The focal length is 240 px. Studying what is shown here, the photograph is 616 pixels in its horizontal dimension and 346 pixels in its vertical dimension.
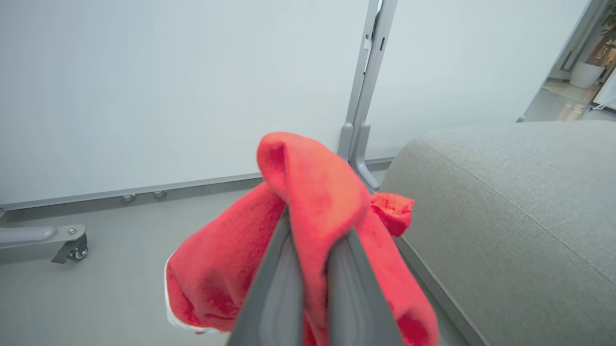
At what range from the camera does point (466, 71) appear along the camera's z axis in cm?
84.0

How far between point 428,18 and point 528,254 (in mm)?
656

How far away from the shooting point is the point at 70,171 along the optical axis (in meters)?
0.553

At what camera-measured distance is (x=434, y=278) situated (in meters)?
0.485

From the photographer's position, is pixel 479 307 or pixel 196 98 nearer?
pixel 479 307

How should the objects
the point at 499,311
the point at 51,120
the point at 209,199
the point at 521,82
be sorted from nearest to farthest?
1. the point at 499,311
2. the point at 51,120
3. the point at 209,199
4. the point at 521,82

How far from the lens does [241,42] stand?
54.0cm

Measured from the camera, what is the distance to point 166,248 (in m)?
0.591

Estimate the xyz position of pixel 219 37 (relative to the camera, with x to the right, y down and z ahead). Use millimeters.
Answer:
(-197, -284, 517)

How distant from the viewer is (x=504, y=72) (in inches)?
36.15

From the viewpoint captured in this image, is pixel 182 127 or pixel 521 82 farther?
pixel 521 82

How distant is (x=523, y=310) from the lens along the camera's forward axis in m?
0.332

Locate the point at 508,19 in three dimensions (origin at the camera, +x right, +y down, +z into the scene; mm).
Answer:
(689, -502, 775)

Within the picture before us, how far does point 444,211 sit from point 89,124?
78.6cm

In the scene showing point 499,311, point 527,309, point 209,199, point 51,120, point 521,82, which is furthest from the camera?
point 521,82

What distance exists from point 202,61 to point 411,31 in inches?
22.79

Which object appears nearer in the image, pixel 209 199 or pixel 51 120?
pixel 51 120

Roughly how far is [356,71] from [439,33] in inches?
11.53

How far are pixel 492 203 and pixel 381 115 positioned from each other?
492 millimetres

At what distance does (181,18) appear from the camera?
1.553 ft

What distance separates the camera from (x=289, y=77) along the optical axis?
628 millimetres

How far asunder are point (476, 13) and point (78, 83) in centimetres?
108.4

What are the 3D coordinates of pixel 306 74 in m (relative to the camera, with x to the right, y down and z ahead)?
(-0.004, -0.247, 0.640)
